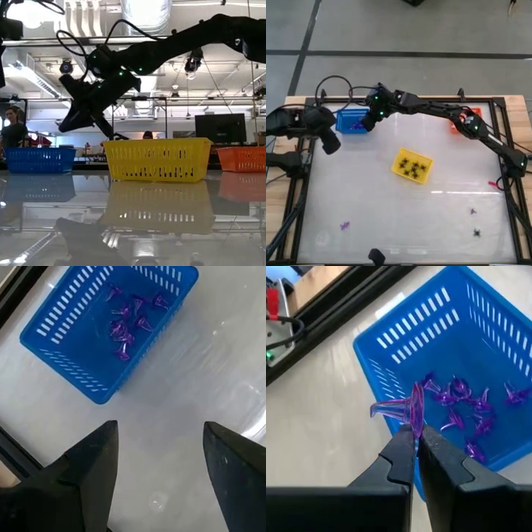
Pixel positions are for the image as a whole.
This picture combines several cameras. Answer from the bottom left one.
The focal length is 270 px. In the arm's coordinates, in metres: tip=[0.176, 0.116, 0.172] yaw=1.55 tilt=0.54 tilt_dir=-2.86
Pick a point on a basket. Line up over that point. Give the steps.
Basket: at (111, 327)
Spot straight below the gripper: (177, 431)
Error right in the picture ≈ -0.071 m
Error up in the picture ≈ 0.118 m
Picture right, in the arm's axes = (cos(yaw), sin(yaw)) = (cos(1.55), sin(1.55)) = (0.021, 1.000)
Picture up, in the arm's axes = (-sin(yaw), cos(yaw)) = (-1.000, 0.021)
Move = error right × picture right + error up × picture up = -0.071 × (0.021, 1.000) + 0.118 × (-1.000, 0.021) = (-0.119, -0.069) m
Target = tip + move = (0.176, 0.116) + (-0.119, -0.069) = (0.057, 0.047) m
Distance to move = √((-0.119)² + (-0.069)²) = 0.138 m
Lined up before the move (within 0.02 m)? 0.138 ≥ 0.02, so no
